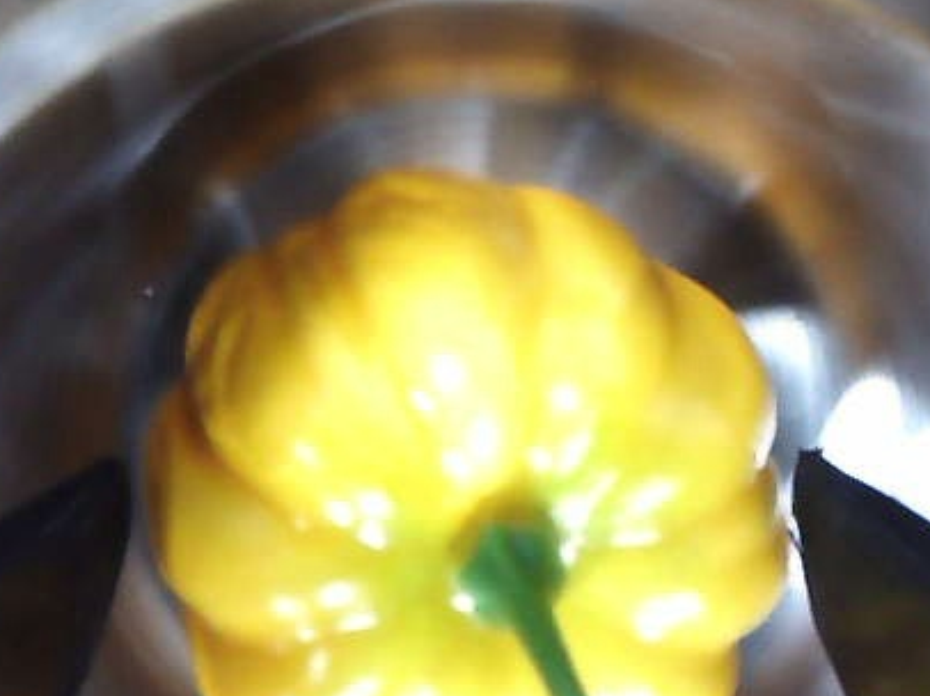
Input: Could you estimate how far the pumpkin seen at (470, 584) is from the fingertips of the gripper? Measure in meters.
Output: 0.019 meters
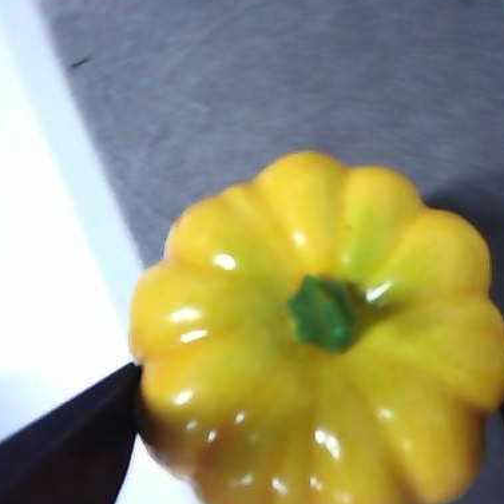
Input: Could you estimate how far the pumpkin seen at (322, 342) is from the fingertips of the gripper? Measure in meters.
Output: 0.027 meters
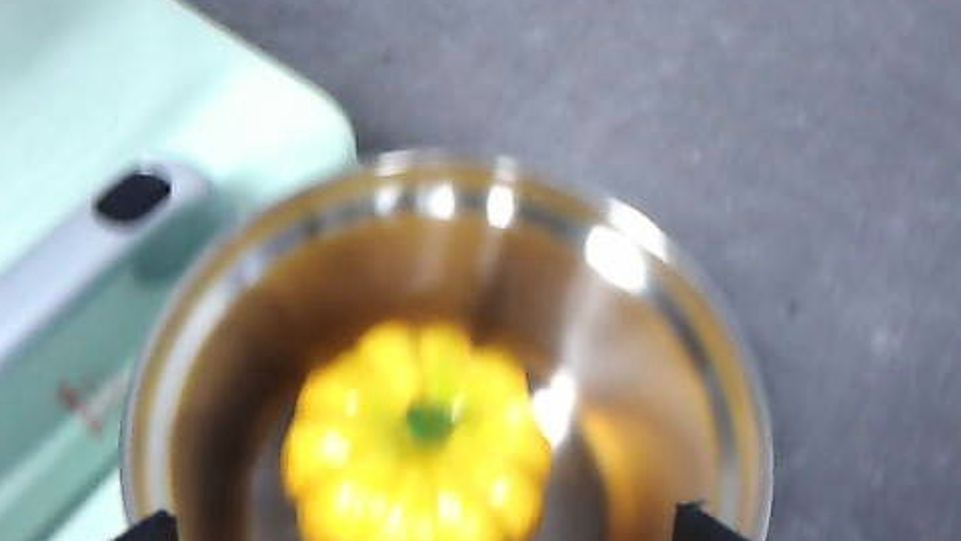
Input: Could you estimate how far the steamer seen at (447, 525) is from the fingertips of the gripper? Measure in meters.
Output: 0.126 meters
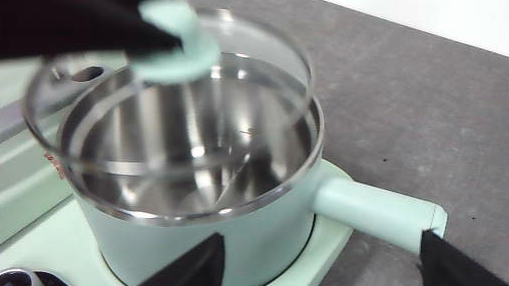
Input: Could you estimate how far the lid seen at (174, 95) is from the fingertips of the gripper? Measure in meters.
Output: 0.210 meters
